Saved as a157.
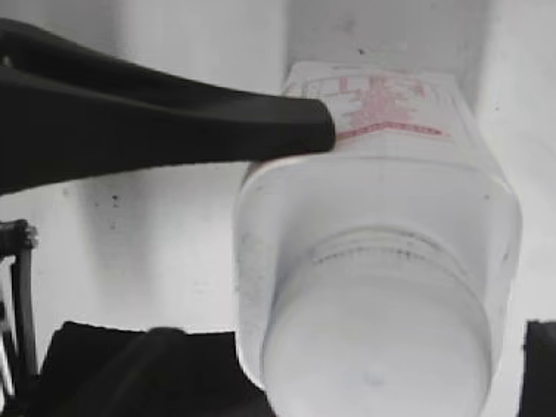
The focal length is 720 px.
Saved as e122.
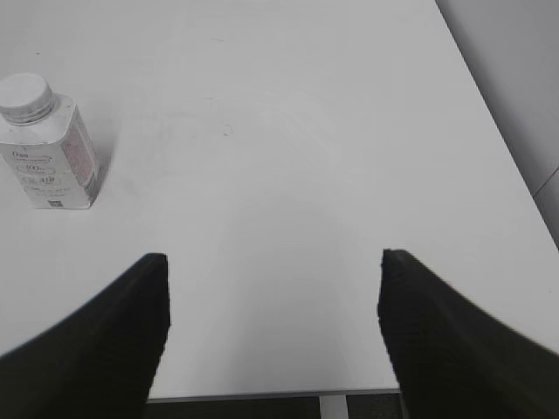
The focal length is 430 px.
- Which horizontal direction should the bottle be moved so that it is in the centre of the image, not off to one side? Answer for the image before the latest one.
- Left
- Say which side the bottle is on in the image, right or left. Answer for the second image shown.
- Left
